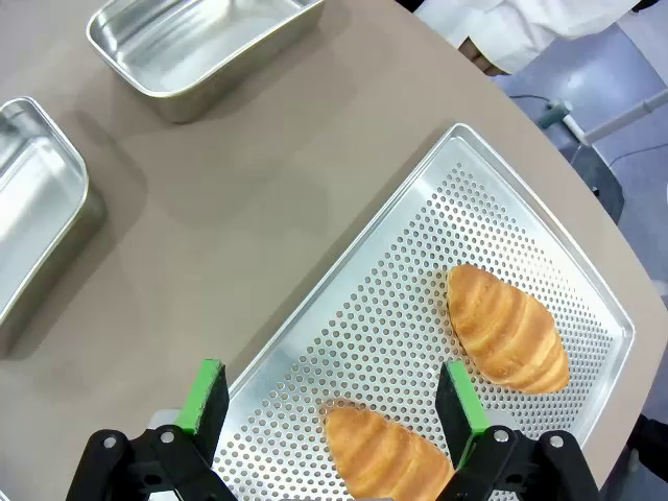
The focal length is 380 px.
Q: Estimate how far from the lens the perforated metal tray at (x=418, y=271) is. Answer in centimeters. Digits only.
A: 28.3
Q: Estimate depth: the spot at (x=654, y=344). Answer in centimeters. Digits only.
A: 34.2
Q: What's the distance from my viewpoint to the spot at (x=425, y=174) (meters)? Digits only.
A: 0.296
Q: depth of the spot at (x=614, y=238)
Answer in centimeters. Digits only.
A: 34.4
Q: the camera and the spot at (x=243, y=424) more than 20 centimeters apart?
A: yes
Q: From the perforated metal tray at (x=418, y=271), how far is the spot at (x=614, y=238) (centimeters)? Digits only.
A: 26.0
